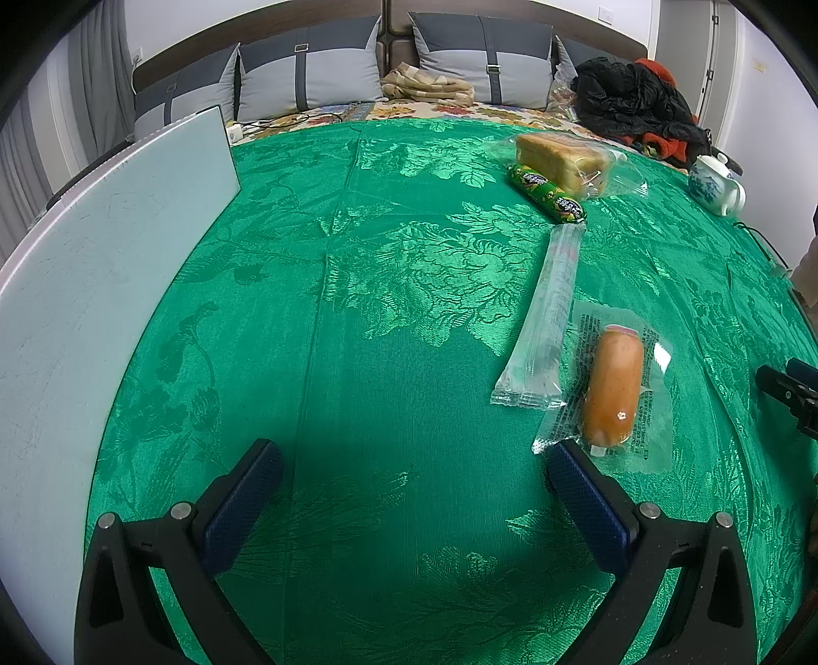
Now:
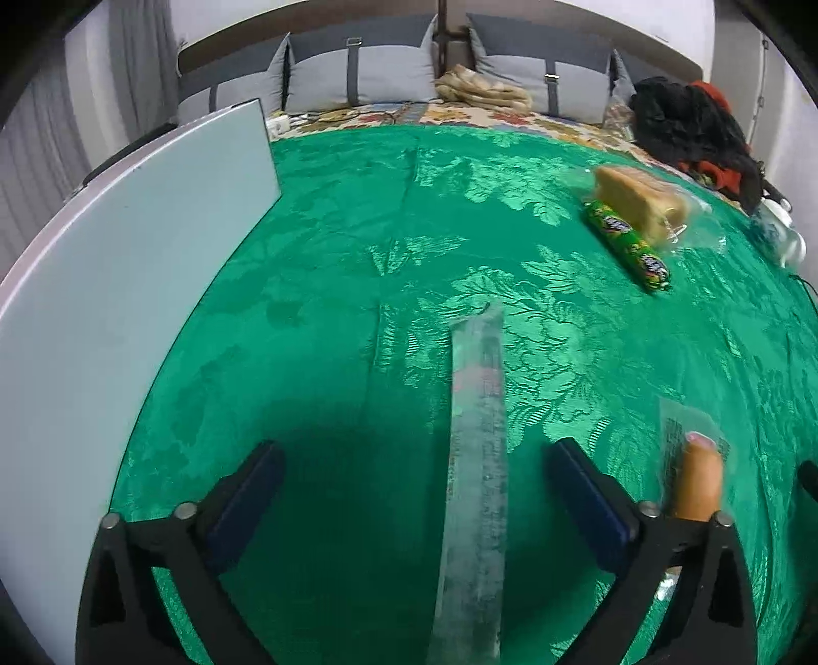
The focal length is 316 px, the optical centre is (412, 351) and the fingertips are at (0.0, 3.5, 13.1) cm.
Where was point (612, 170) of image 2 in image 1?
[531, 136]
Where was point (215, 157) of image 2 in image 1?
[185, 156]
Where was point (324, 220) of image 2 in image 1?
[279, 203]
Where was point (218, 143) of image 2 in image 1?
[186, 143]
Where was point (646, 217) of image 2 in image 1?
[563, 171]
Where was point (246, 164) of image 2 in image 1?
[209, 162]
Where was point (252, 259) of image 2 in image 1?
[219, 239]
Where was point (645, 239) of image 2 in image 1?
[563, 189]
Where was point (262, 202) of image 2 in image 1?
[225, 195]
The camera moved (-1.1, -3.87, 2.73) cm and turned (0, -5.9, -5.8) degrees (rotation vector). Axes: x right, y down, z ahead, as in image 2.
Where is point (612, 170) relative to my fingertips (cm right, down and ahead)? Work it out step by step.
Match in image 1: (531, 136)
Lens distortion: too large to triangulate
Depth by eye ≈ 18.9 cm
Right of the camera ≈ 16.4 cm
Down from the camera ≈ -14.9 cm
Offset = (right, down, depth) − fingertips = (16.4, -14.9, 18.9) − (0.0, 3.5, 13.1) = (16.4, -18.4, 5.8) cm
Would closing now pinch that exact spot? no
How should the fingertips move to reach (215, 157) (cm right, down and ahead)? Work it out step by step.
Match in image 1: (185, 156)
Lens distortion: too large to triangulate
Depth by eye ≈ 15.1 cm
Right of the camera ≈ -13.3 cm
Down from the camera ≈ -13.0 cm
Offset = (right, down, depth) − fingertips = (-13.3, -13.0, 15.1) − (0.0, 3.5, 13.1) = (-13.3, -16.5, 2.0) cm
Would closing now pinch that exact spot? no
